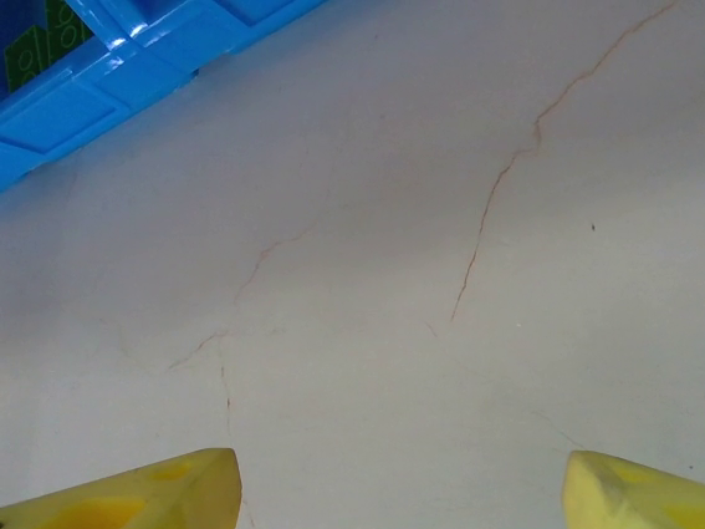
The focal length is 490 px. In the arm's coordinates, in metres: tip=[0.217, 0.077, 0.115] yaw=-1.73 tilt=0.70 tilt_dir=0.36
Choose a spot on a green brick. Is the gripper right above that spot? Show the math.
Green brick: at (26, 61)
Where the gripper would land: (504, 418)
Offset right in the image ≈ -0.283 m
Offset up in the image ≈ 0.205 m
Image right, in the arm's axes = (cos(yaw), sin(yaw)) = (cos(-1.73), sin(-1.73)) = (-0.159, -0.987)
Image up, in the arm's axes = (-sin(yaw), cos(yaw)) = (0.987, -0.159)
Move = offset right × image right + offset up × image up = -0.283 × (-0.159, -0.987) + 0.205 × (0.987, -0.159) = (0.247, 0.247) m
Goal = tip + move = (0.217, 0.077) + (0.247, 0.247) = (0.464, 0.324) m
Length of the move = √(0.247² + 0.247²) = 0.349 m
Lined up (within 0.02 m)? 0.349 ≥ 0.02, so no
